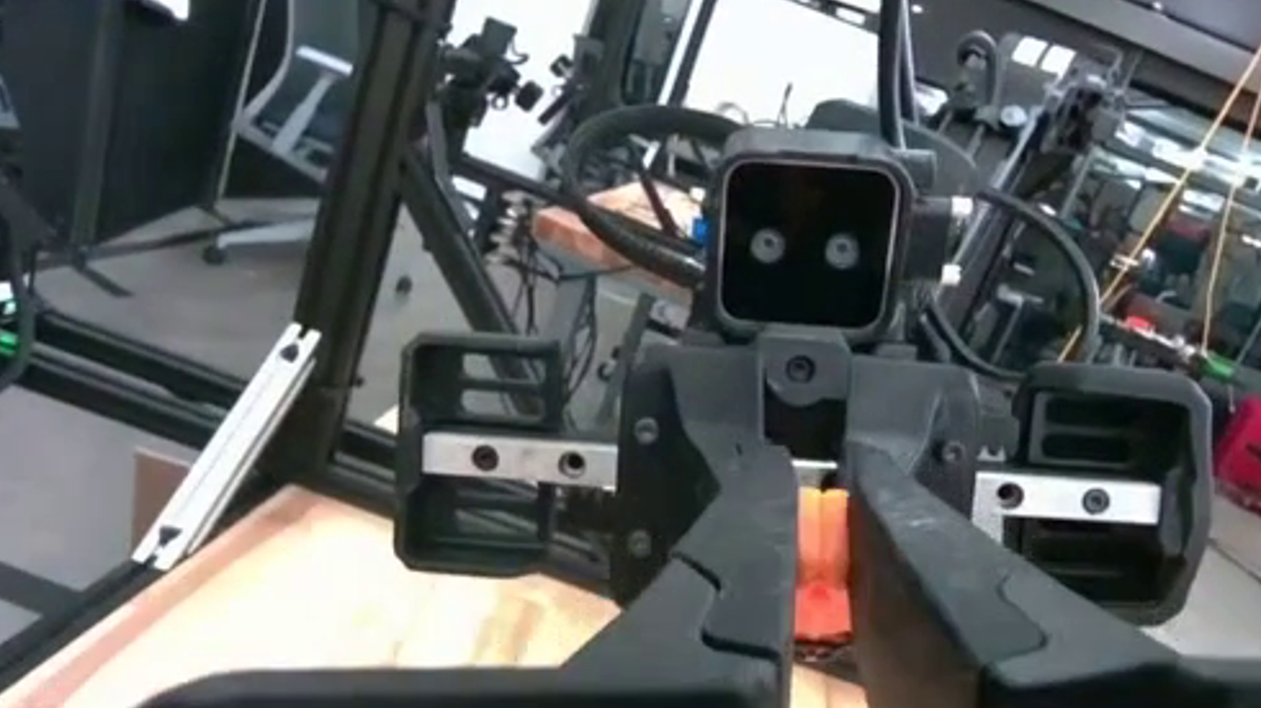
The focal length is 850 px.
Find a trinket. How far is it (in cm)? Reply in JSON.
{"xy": [824, 575], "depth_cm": 10.2}
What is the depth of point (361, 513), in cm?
54.1
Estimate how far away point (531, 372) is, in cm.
19.9
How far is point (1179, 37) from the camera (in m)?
3.980
